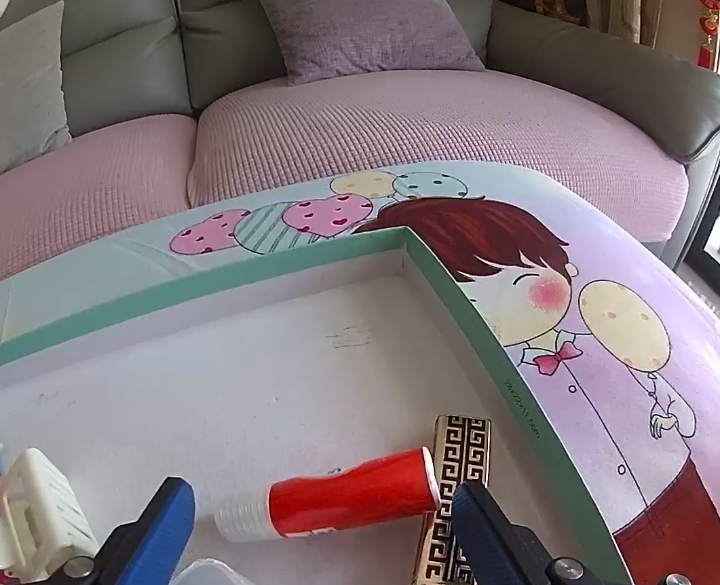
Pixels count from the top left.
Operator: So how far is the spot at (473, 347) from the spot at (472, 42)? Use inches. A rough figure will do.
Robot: Roughly 39 in.
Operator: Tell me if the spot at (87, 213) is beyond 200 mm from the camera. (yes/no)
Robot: Yes.
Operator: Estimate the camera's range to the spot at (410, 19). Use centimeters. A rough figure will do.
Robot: I'd say 69 cm.
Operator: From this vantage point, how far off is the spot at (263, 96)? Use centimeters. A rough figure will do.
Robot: Roughly 63 cm from the viewpoint.
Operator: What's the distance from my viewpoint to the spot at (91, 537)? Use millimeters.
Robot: The spot at (91, 537) sits about 109 mm away.
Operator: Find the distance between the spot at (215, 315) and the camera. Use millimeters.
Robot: Roughly 209 mm.
